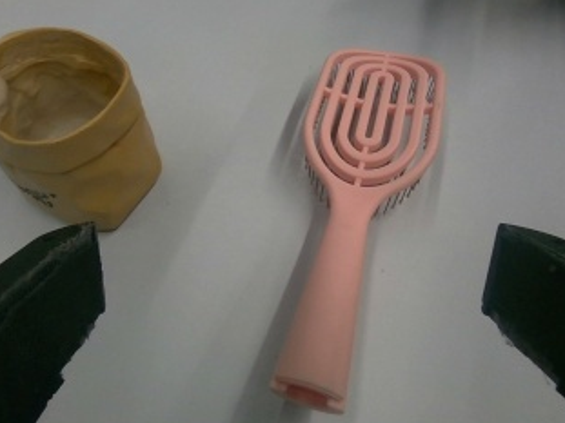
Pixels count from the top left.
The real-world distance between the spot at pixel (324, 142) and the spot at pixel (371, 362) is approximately 4.5 inches.
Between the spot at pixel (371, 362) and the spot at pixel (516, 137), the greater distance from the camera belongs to the spot at pixel (516, 137).
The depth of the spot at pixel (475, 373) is 7.6 inches.
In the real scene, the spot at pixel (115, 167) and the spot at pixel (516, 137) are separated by 10.0 inches, point to point.
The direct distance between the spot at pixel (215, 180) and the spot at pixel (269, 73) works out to 4.0 inches.
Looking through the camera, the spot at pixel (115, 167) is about 7.2 inches away.
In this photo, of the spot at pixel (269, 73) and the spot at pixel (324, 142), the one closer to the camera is the spot at pixel (324, 142).
